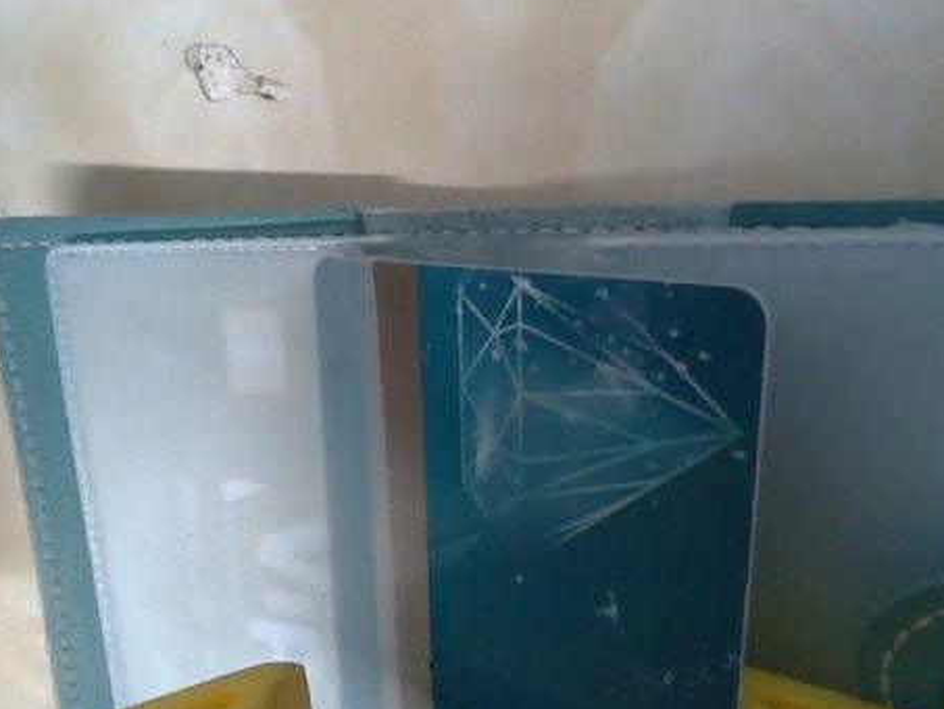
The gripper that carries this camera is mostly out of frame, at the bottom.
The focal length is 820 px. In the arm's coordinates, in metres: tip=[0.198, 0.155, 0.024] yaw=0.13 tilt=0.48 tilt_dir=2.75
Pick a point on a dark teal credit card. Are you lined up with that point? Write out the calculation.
Dark teal credit card: at (601, 572)
Where the gripper would land: (499, 702)
Error right in the picture ≈ 0.013 m
Error up in the picture ≈ 0.021 m
Picture right, in the arm's axes = (cos(yaw), sin(yaw)) = (cos(0.13), sin(0.13)) = (0.992, 0.130)
Picture up, in the arm's axes = (-sin(yaw), cos(yaw)) = (-0.130, 0.992)
Move = error right × picture right + error up × picture up = 0.013 × (0.992, 0.130) + 0.021 × (-0.130, 0.992) = (0.010, 0.023) m
New position = tip + move = (0.198, 0.155) + (0.010, 0.023) = (0.208, 0.178) m
Distance to move = √(0.010² + 0.023²) = 0.025 m
Lined up (within 0.02 m)? 0.025 ≥ 0.02, so no
